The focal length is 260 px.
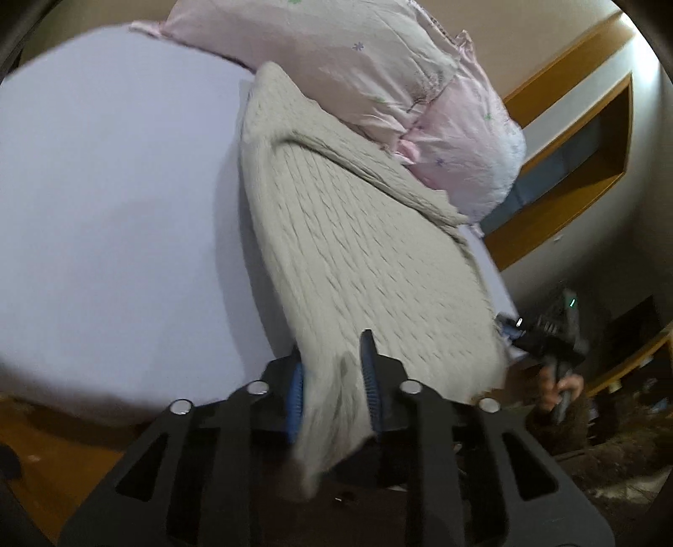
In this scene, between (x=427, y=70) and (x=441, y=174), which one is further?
(x=441, y=174)

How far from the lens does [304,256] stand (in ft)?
0.509

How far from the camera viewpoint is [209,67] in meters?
0.229

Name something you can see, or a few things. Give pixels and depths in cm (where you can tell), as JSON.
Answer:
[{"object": "grey-beige cable-knit garment", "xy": [358, 235]}, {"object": "wooden floor", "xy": [55, 446]}, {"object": "recessed shelf", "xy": [580, 139]}, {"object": "white bed sheet", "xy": [113, 202], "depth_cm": 8.8}, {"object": "pink pillow", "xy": [400, 84], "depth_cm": 38.1}]

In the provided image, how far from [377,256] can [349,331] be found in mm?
93

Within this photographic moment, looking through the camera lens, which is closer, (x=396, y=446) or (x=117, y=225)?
(x=396, y=446)

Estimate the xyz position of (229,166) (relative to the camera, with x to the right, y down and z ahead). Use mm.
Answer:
(-69, -73, 156)

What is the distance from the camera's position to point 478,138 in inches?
20.23

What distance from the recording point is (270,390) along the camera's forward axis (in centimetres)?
7.7

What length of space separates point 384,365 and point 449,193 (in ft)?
2.258

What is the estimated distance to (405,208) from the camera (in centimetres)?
35.0

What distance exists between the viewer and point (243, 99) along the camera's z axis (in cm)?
22.8

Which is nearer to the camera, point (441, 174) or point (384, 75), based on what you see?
point (384, 75)

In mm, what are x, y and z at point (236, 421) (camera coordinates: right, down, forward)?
(-26, 42, 61)

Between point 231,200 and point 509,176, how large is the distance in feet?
2.612

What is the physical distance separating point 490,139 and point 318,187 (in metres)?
0.589

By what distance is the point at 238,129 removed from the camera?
185mm

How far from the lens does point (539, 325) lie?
29.8 cm
